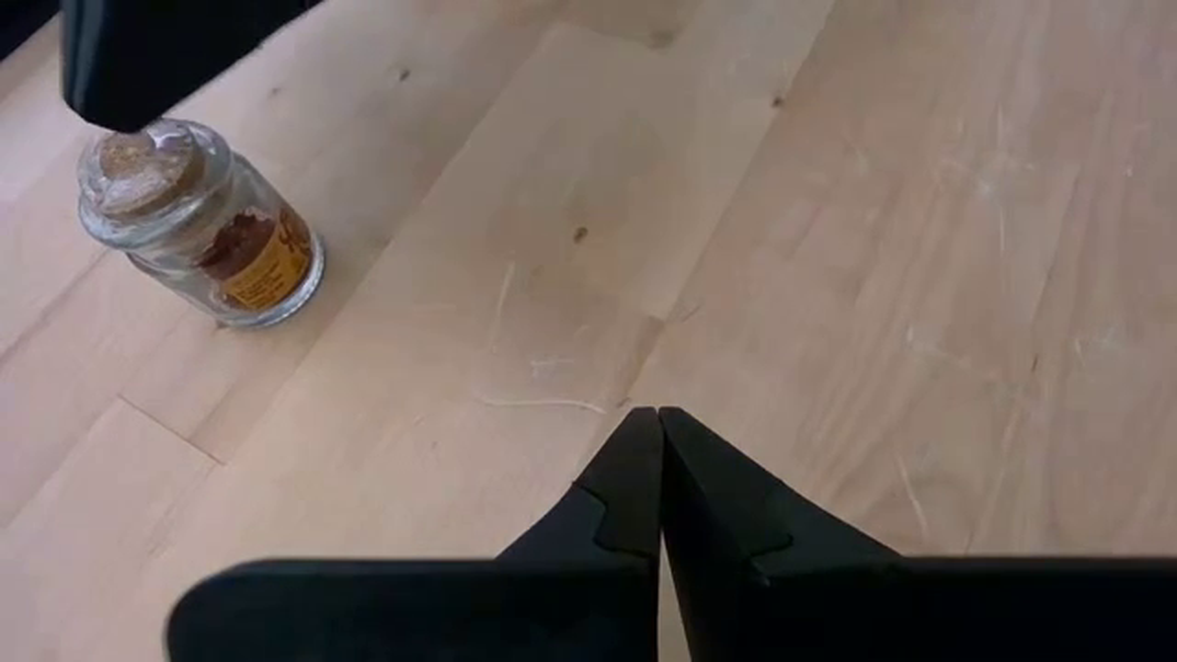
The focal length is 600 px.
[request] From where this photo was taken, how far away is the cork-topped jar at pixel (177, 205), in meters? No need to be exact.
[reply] 0.14
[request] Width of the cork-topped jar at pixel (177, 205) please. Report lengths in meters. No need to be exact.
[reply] 0.04
